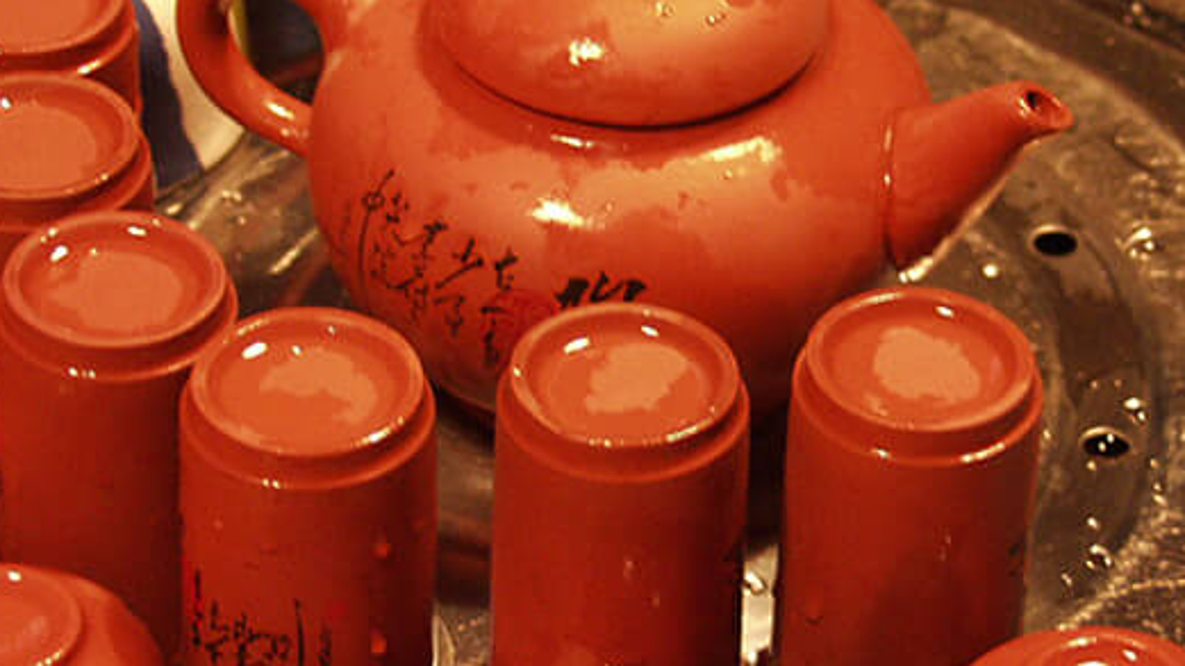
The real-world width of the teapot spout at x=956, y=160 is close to 0.7 inches.
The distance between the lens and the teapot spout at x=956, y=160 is 23.1 inches.
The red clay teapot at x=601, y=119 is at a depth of 22.7 inches.
